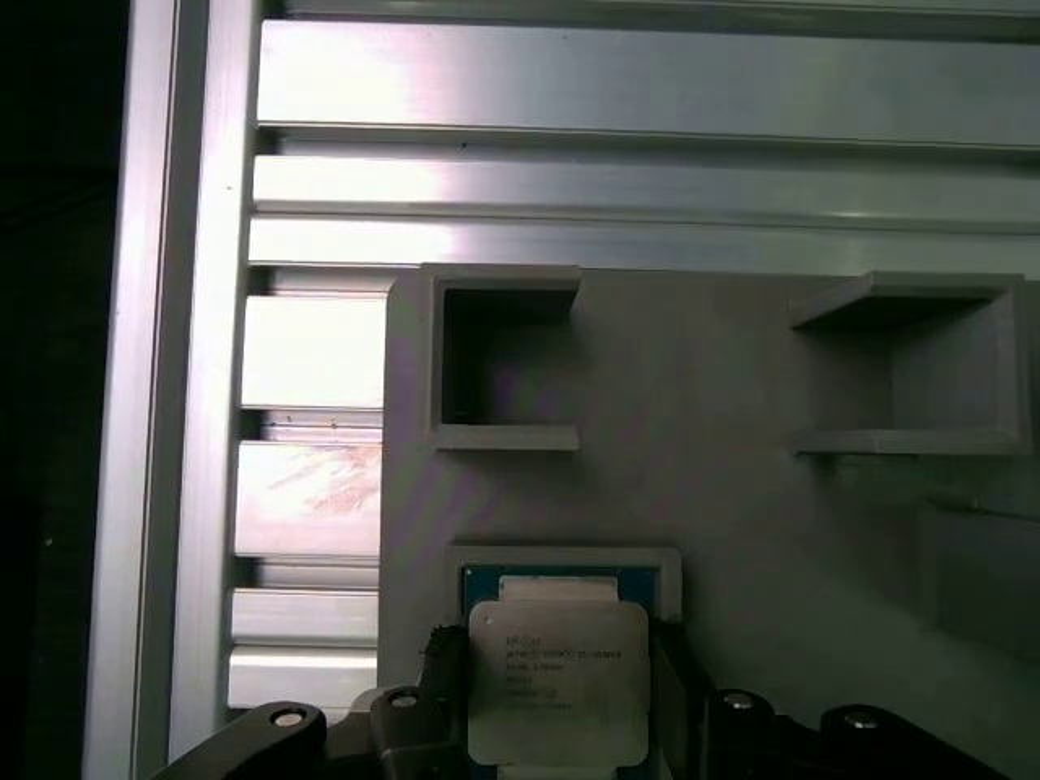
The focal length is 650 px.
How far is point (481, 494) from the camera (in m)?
0.17
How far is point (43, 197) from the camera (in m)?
1.01
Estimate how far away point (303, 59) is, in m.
0.18
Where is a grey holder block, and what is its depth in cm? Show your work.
Pixel: (944, 333)
Opposite edges: (911, 273), (911, 454)
Size in pixels = 454 − 273 = 181 px
Real size ≈ 3.8 cm
Depth = focal length × real size ÷ size in pixels = 650 × 3.8 ÷ 181 = 13.6 cm
